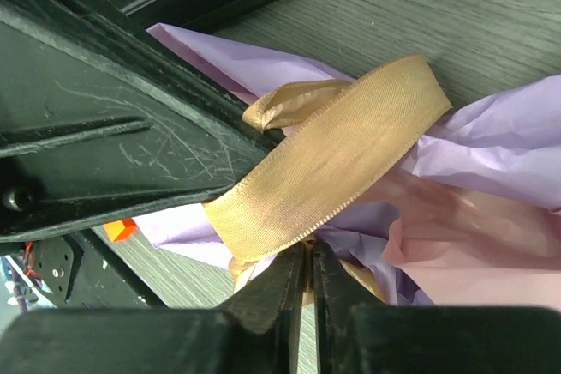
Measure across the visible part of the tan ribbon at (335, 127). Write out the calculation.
True size ≈ 8.6 cm
Endpoints: (211, 222), (424, 60)
Size in the image = √((424 − 211)² + (222 − 60)²) = 268 px
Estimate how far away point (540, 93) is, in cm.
11.8
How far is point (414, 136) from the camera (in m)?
0.109
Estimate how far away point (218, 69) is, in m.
0.145
